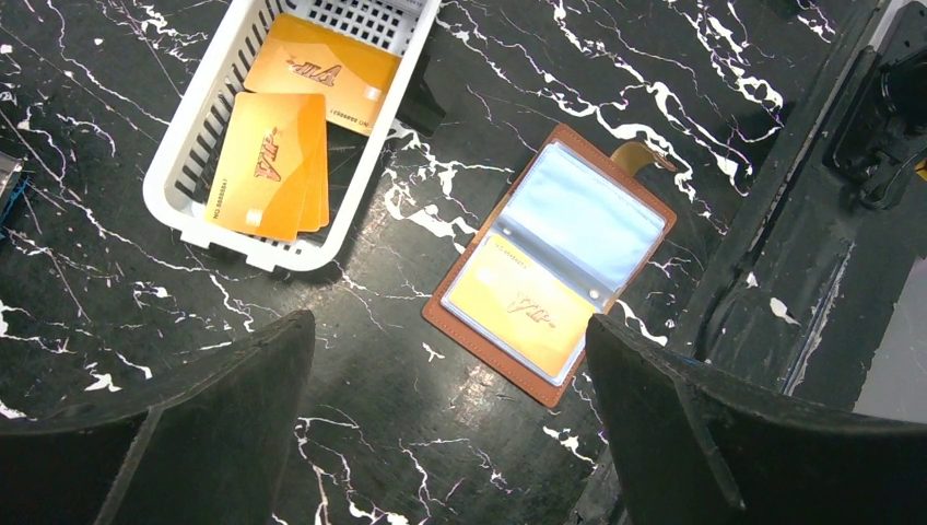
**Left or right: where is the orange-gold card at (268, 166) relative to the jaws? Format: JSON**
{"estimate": "left"}

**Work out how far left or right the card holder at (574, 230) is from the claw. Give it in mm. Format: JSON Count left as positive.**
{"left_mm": -80}

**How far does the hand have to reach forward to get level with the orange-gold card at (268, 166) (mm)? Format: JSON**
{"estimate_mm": 146}

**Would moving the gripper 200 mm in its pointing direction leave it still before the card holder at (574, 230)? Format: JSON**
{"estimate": false}

